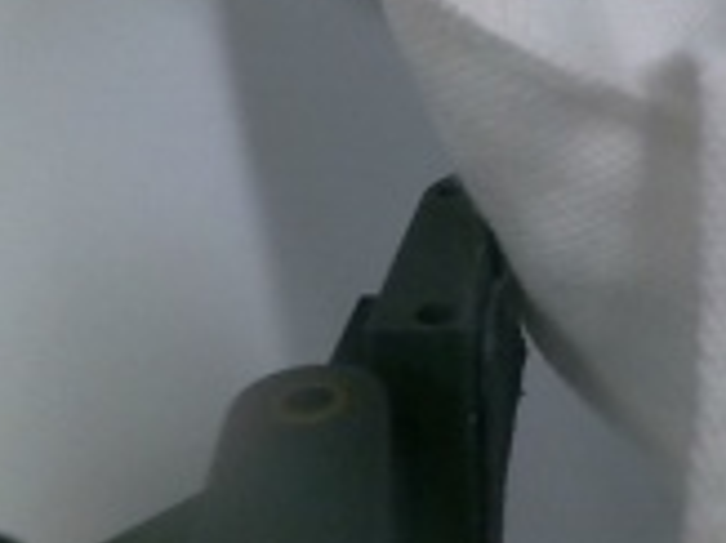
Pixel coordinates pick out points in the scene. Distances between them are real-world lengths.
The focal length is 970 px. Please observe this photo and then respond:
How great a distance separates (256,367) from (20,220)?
4.9cm

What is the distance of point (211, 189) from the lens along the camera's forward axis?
0.546ft

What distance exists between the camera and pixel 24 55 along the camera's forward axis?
0.187m

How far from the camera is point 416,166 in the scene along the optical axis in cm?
16.1

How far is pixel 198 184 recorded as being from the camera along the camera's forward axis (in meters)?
0.167

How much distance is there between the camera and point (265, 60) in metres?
0.176

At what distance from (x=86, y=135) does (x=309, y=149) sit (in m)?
0.038

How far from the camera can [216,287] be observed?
158 millimetres

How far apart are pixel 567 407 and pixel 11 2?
13.1cm

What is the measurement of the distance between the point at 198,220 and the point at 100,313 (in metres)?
0.020

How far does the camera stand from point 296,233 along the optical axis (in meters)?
0.160

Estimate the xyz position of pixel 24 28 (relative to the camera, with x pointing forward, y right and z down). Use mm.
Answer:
(190, -60, -45)

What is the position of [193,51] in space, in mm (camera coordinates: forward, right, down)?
(180, -29, -40)

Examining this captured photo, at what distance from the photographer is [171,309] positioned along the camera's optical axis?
15.8 centimetres

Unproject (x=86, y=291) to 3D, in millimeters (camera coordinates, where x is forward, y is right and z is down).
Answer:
(162, -41, 2)

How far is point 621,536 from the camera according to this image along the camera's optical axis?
129mm
